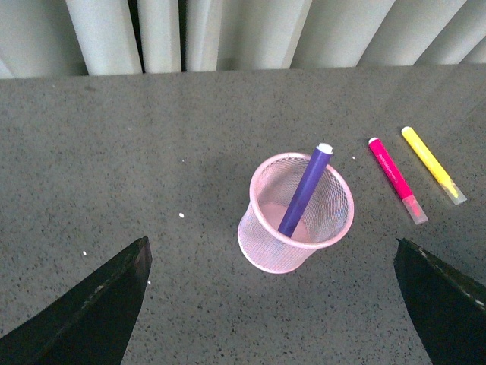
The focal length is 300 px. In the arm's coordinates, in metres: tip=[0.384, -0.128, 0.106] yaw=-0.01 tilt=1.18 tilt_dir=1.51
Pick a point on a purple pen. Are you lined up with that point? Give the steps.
Purple pen: pixel (323, 152)
Going straight down, the gripper lands at: (219, 353)
Offset right in the image ≈ 0.070 m
Offset up in the image ≈ 0.132 m
Image right, in the arm's axes = (cos(yaw), sin(yaw)) = (cos(-0.01), sin(-0.01)) = (1.000, -0.010)
Image up, in the arm's axes = (-sin(yaw), cos(yaw)) = (0.010, 1.000)
Move = offset right · image right + offset up · image up = 0.070 · (1.000, -0.010) + 0.132 · (0.010, 1.000) = (0.071, 0.131) m
Target = tip + move = (0.384, -0.128) + (0.071, 0.131) = (0.455, 0.003) m
Length of the move = √(0.071² + 0.131²) = 0.149 m
Lined up (within 0.02 m)? 0.149 ≥ 0.02, so no
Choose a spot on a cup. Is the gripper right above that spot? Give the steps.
Cup: pixel (277, 254)
Going straight down, the gripper lands at: (219, 353)
Offset right in the image ≈ 0.041 m
Offset up in the image ≈ 0.067 m
Image right, in the arm's axes = (cos(yaw), sin(yaw)) = (cos(-0.01), sin(-0.01)) = (1.000, -0.010)
Image up, in the arm's axes = (-sin(yaw), cos(yaw)) = (0.010, 1.000)
Move = offset right · image right + offset up · image up = 0.041 · (1.000, -0.010) + 0.067 · (0.010, 1.000) = (0.042, 0.067) m
Target = tip + move = (0.384, -0.128) + (0.042, 0.067) = (0.426, -0.061) m
Length of the move = √(0.042² + 0.067²) = 0.079 m
Lined up (within 0.02 m)? 0.079 ≥ 0.02, so no
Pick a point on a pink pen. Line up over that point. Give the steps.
Pink pen: pixel (380, 152)
Going straight down, the gripper lands at: (219, 353)
Offset right in the image ≈ 0.211 m
Offset up in the image ≈ 0.251 m
Image right, in the arm's axes = (cos(yaw), sin(yaw)) = (cos(-0.01), sin(-0.01)) = (1.000, -0.010)
Image up, in the arm's axes = (-sin(yaw), cos(yaw)) = (0.010, 1.000)
Move = offset right · image right + offset up · image up = 0.211 · (1.000, -0.010) + 0.251 · (0.010, 1.000) = (0.214, 0.249) m
Target = tip + move = (0.384, -0.128) + (0.214, 0.249) = (0.598, 0.121) m
Length of the move = √(0.214² + 0.249²) = 0.328 m
Lined up before moving (within 0.02 m)? 0.328 ≥ 0.02, so no
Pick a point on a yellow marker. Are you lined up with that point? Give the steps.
Yellow marker: pixel (443, 178)
Going straight down, the gripper lands at: (219, 353)
Offset right in the image ≈ 0.301 m
Offset up in the image ≈ 0.221 m
Image right, in the arm's axes = (cos(yaw), sin(yaw)) = (cos(-0.01), sin(-0.01)) = (1.000, -0.010)
Image up, in the arm's axes = (-sin(yaw), cos(yaw)) = (0.010, 1.000)
Move = offset right · image right + offset up · image up = 0.301 · (1.000, -0.010) + 0.221 · (0.010, 1.000) = (0.303, 0.218) m
Target = tip + move = (0.384, -0.128) + (0.303, 0.218) = (0.687, 0.090) m
Length of the move = √(0.303² + 0.218²) = 0.373 m
Lined up (within 0.02 m)? 0.373 ≥ 0.02, so no
